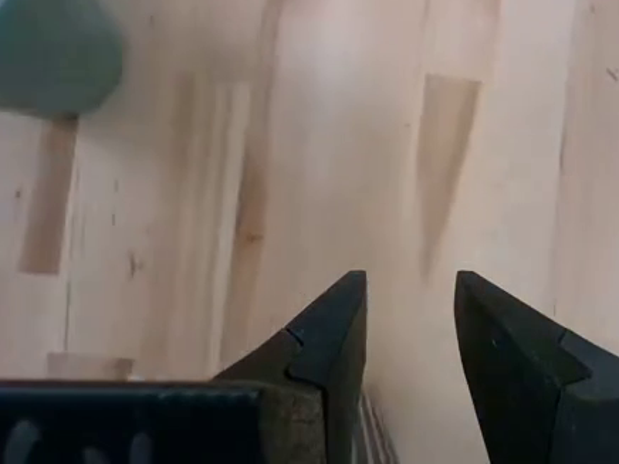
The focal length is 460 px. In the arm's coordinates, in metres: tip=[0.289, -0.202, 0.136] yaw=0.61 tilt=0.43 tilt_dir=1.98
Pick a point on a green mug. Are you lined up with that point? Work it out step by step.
Green mug: at (20, 44)
Where the gripper would land: (371, 266)
Gap right in the image ≈ -0.136 m
Gap up in the image ≈ 0.086 m
Image right, in the arm's axes = (cos(yaw), sin(yaw)) = (cos(0.61), sin(0.61)) = (0.820, 0.573)
Image up, in the arm's axes = (-sin(yaw), cos(yaw)) = (-0.573, 0.820)
Move = gap right × image right + gap up × image up = -0.136 × (0.820, 0.573) + 0.086 × (-0.573, 0.820) = (-0.161, -0.007) m
Target = tip + move = (0.289, -0.202) + (-0.161, -0.007) = (0.128, -0.209) m
Distance to move = √((-0.161)² + (-0.007)²) = 0.161 m
Lined up (within 0.02 m)? 0.161 ≥ 0.02, so no
